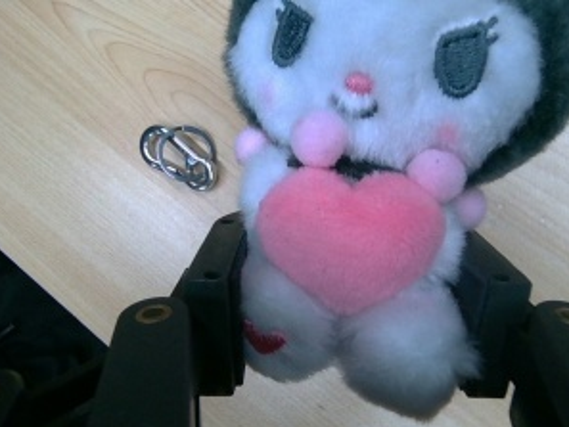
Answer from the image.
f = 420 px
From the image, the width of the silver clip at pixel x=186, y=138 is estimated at 40 mm.
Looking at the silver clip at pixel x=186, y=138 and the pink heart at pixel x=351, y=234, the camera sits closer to the pink heart.
